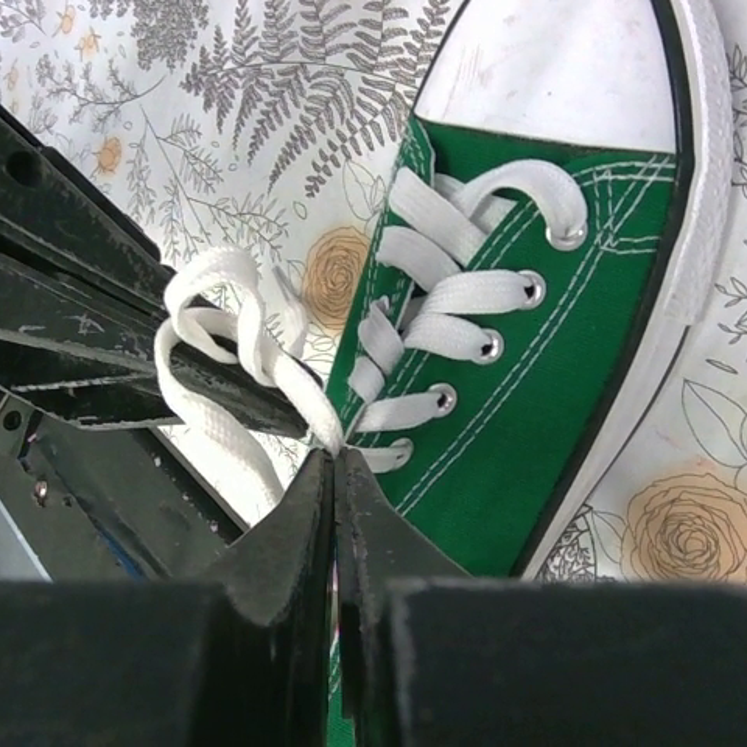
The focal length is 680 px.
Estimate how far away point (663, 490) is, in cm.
18.6
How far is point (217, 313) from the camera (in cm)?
15.1
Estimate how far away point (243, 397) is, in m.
0.150
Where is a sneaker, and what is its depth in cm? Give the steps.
Position in the image: (545, 245)
Opposite edges: (382, 222), (693, 319)
Size in pixels = sqrt((693 - 382)^2 + (319 - 222)^2) = 326 px
Physical size: about 8.3 cm
Depth = focal length * physical size / size in pixels = 680 * 8.3 / 326 = 17.3 cm
